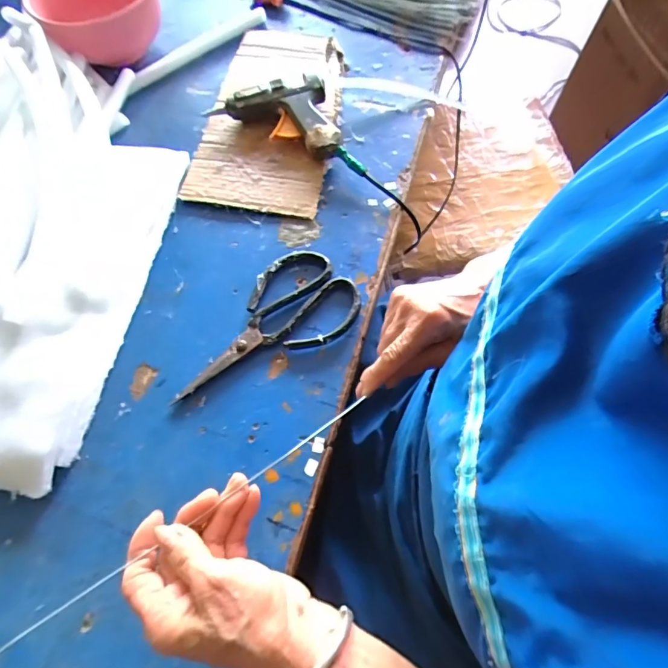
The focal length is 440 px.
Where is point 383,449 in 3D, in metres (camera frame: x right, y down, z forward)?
(0.048, 0.111, 0.428)

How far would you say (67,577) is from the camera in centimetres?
33.2

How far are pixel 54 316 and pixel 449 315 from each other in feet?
1.08

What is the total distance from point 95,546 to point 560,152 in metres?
0.83

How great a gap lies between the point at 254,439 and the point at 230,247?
0.20 m

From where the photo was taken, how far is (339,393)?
15.04 inches

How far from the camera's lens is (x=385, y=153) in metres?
0.48

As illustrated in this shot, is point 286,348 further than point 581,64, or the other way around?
point 581,64

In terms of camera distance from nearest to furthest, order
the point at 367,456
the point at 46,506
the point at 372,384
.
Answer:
the point at 372,384 → the point at 46,506 → the point at 367,456

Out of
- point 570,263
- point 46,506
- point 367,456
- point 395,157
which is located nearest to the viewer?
point 570,263

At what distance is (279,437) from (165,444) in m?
0.10

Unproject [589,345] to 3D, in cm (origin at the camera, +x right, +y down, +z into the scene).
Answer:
(11.0, 0.5, 19.1)

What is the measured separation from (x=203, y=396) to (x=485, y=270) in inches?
10.21

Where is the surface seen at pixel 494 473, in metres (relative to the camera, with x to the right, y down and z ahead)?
(0.074, 0.065, 0.204)

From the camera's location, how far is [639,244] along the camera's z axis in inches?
6.84

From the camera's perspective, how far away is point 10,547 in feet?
1.12

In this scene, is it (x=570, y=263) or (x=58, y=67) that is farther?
(x=58, y=67)

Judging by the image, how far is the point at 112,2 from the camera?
0.59 meters

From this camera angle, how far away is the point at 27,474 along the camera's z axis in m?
0.34

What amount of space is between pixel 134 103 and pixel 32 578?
0.50 metres

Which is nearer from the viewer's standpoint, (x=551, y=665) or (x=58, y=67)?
(x=551, y=665)

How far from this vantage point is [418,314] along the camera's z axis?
30.9cm

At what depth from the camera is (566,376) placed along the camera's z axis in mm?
194
